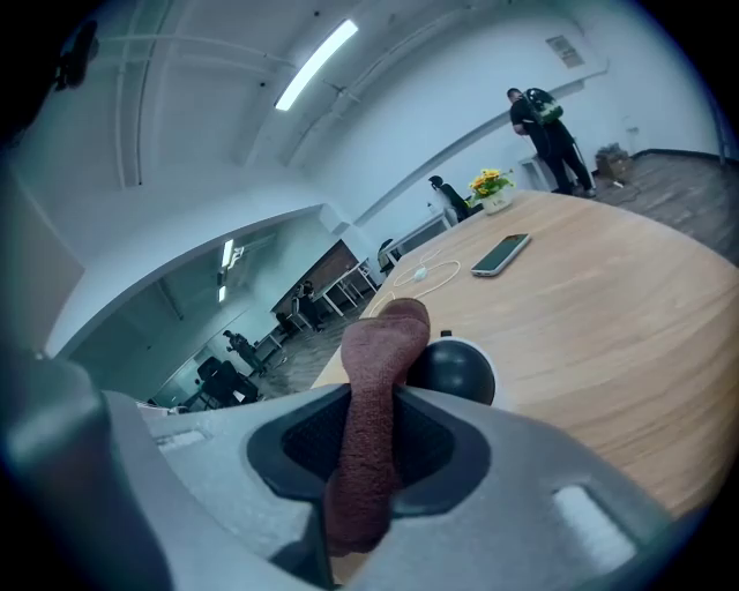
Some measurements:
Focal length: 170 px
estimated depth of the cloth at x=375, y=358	0.3 ft
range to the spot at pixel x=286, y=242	13.6 ft
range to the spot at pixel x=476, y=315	0.9 ft
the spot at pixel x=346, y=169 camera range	8.8 ft
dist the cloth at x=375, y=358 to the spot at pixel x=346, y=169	11.5 ft
